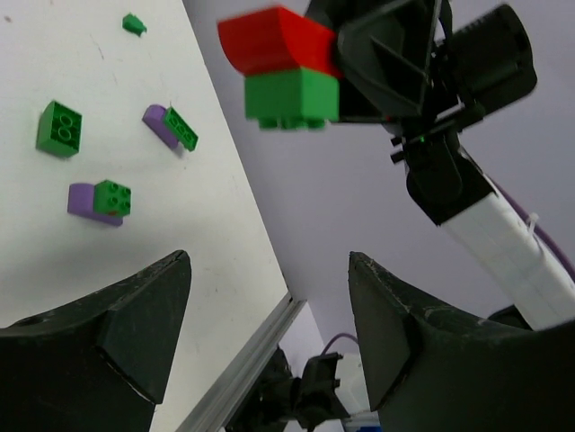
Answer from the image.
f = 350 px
Viewed from the camera, which direction does the purple brick at pixel <154, 114> move if it trades places with the green brick at pixel <60, 123>: right or left? Left
To reach the purple brick at pixel <154, 114> starting at the green brick at pixel <60, 123>, which would be the wrong way to move in the image, left or right? Left
